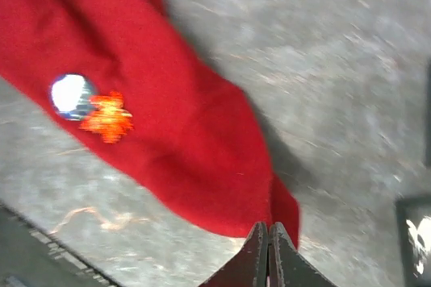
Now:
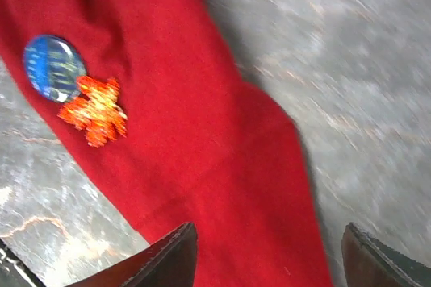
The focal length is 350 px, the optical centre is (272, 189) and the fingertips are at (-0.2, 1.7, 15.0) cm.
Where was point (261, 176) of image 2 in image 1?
[221, 124]
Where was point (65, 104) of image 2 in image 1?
[84, 119]
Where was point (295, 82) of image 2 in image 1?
[238, 60]
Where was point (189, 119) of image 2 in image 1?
[171, 102]
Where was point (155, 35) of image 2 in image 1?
[139, 51]
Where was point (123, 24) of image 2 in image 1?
[116, 50]
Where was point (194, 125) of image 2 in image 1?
[175, 105]
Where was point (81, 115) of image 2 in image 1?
[97, 123]
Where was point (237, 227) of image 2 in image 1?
[209, 160]
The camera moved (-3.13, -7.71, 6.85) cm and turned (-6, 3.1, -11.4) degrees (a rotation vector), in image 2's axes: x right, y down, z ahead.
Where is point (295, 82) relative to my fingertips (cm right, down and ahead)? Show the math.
Match in image 1: (238, 60)
Lens distortion: small
Corrected for the turn = (238, 60) rotated by (6, -3.1, 11.4) degrees = (248, 10)
Parallax in y = 10 - 82 = -72 px
Pixels from centre = 10 - 189 = -179 px
Depth = (focal length · move down - pixels from centre · move ahead) / parallax = (350 · (-7.71) - (-179) · 6.85) / (-72) = (-2698.5 - (-1226.15)) / (-72) = -1472.35 / (-72) = 20.4 cm
Right of the camera = (x - centre x) · depth / focal length = (295 - 272) · 20.4 / 350 = 1.3 cm
Down from the camera = (y - centre y) · depth / focal length = (82 - 189) · 20.4 / 350 = -6.2 cm
Offset = (right, down, depth) - fingertips = (1.3, -6.2, 20.4) - (-0.2, 1.7, 15.0) = (1.5, -7.9, 5.4) cm
Between the fingers? no
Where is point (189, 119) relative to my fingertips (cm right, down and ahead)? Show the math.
Match in image 1: (171, 102)
Lens distortion: small
Corrected for the turn = (171, 102) rotated by (6, -3.1, 11.4) degrees = (170, 39)
Parallax in y = 39 - 119 = -80 px
Pixels from centre = 39 - 189 = -150 px
Depth = (focal length · move down - pixels from centre · move ahead) / parallax = (350 · (-7.71) - (-150) · 6.85) / (-80) = (-2698.5 - (-1027.5)) / (-80) = -1671 / (-80) = 20.9 cm
Right of the camera = (x - centre x) · depth / focal length = (189 - 272) · 20.9 / 350 = -5.0 cm
Down from the camera = (y - centre y) · depth / focal length = (119 - 189) · 20.9 / 350 = -4.2 cm
Offset = (right, down, depth) - fingertips = (-5.0, -4.2, 20.9) - (-0.2, 1.7, 15.0) = (-4.8, -5.9, 5.9) cm
Between the fingers? no
